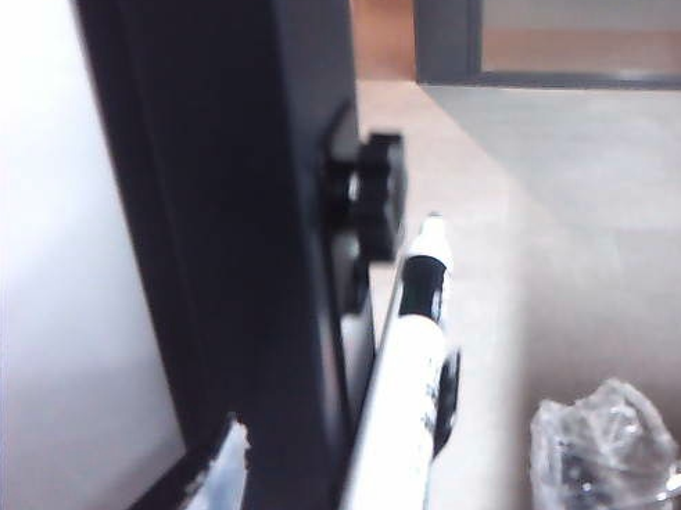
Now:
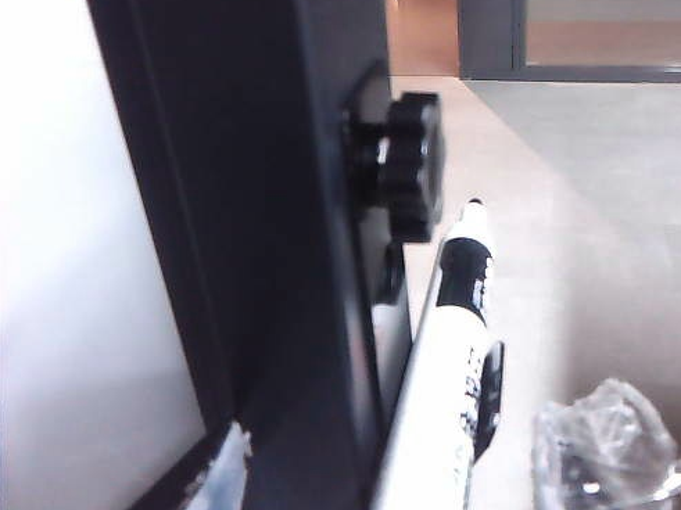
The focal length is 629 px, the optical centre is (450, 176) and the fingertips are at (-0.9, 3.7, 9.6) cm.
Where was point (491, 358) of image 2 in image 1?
[448, 366]
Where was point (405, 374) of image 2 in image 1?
[370, 380]
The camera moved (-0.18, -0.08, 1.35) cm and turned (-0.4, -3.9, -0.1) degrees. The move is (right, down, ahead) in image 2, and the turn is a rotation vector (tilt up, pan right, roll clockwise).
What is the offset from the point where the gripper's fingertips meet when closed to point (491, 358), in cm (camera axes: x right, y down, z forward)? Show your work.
Match in image 1: (448, 366)
Lens distortion: small
With the camera's turn undone = (448, 366) rotated by (0.4, 3.9, 0.1) degrees = (491, 362)
Disparity in y = 362 - 358 = 4 px, too small to triangulate
Depth ≈ 12.3 cm
Right of the camera = (x - centre x) · depth / focal length = (491 - 450) · 12.3 / 629 = 0.8 cm
Down from the camera = (y - centre y) · depth / focal length = (358 - 176) · 12.3 / 629 = 3.6 cm
Offset = (right, down, depth) - fingertips = (0.8, 3.6, 12.3) - (-0.9, 3.7, 9.6) = (1.7, -0.1, 2.7) cm
If I closed now, would that point be between the fingertips? no
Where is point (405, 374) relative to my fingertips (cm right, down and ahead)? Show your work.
Match in image 1: (370, 380)
Lens distortion: small
With the camera's turn undone = (370, 380) rotated by (0.4, 3.9, 0.1) degrees = (413, 374)
Disparity in x = 413 - 405 = 8 px, too small to triangulate
Depth ≈ 11.7 cm
Right of the camera = (x - centre x) · depth / focal length = (405 - 450) · 11.7 / 629 = -0.8 cm
Down from the camera = (y - centre y) · depth / focal length = (374 - 176) · 11.7 / 629 = 3.7 cm
Offset = (right, down, depth) - fingertips = (-0.8, 3.7, 11.7) - (-0.9, 3.7, 9.6) = (0.1, 0.0, 2.1) cm
If I closed now, would that point be between the fingertips? no
